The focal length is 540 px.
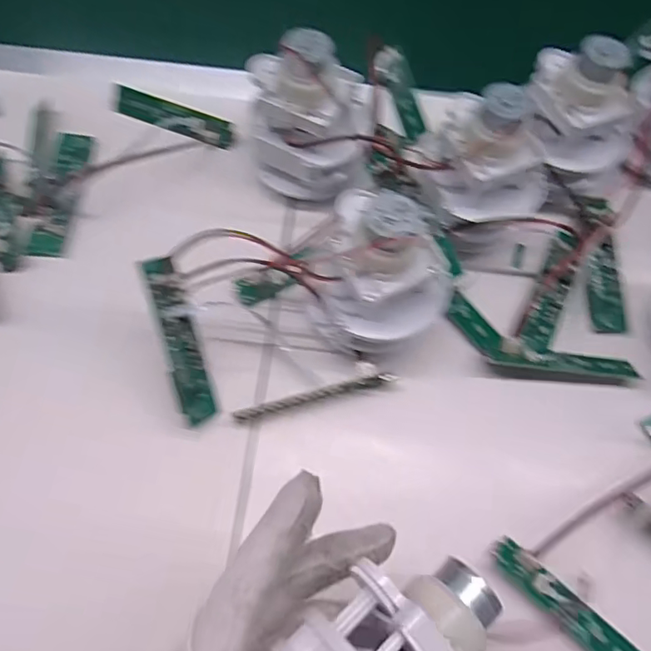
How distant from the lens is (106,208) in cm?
32.9

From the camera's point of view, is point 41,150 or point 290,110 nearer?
point 290,110

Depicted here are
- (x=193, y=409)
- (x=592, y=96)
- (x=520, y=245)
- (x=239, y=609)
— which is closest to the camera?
(x=239, y=609)

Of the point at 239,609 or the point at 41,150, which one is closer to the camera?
the point at 239,609

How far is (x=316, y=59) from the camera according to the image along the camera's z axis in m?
0.278

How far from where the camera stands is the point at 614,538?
0.829ft

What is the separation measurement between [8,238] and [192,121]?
0.132m

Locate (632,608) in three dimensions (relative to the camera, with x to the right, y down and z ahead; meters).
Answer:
(0.139, 0.129, 0.247)

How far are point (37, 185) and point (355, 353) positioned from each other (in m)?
0.217

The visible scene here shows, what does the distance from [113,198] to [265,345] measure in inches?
5.35

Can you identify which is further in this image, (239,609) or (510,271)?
(510,271)

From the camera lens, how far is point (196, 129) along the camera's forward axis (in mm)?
349

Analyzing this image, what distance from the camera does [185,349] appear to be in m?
0.263

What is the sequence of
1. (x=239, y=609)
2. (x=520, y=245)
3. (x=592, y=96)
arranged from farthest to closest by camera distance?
(x=520, y=245) > (x=592, y=96) > (x=239, y=609)

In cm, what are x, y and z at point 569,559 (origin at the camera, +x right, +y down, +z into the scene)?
(11.3, 10.8, 25.1)

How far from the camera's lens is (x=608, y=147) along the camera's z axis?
12.69 inches

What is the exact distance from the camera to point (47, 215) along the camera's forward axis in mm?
317

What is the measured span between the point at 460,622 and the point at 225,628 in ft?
0.238

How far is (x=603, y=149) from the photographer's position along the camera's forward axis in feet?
1.052

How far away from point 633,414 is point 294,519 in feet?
0.679

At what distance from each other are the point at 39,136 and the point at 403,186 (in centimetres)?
23.4

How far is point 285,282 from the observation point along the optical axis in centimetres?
31.2

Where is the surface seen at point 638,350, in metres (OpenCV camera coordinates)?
(0.174, 0.014, 0.302)
